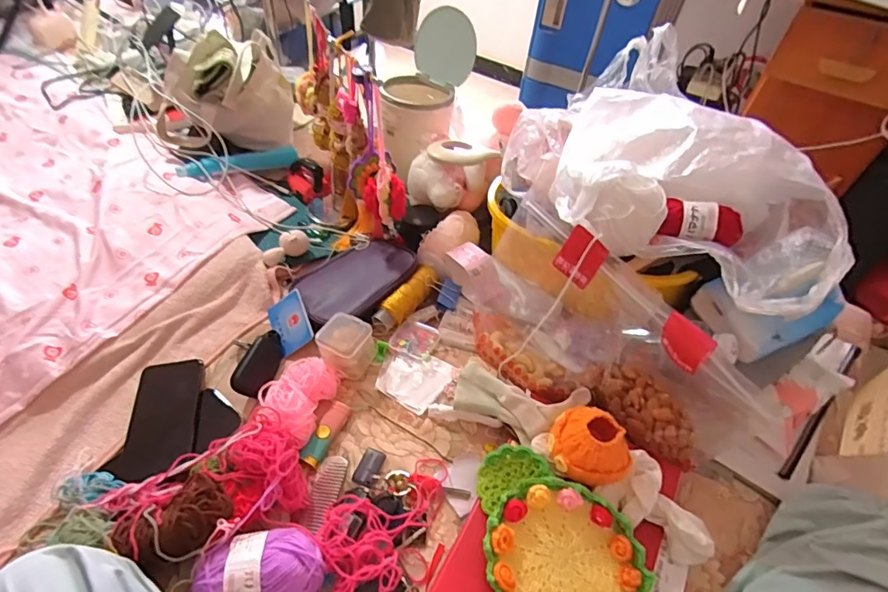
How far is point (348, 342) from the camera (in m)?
0.58
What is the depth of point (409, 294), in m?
0.65
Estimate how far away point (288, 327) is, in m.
0.66
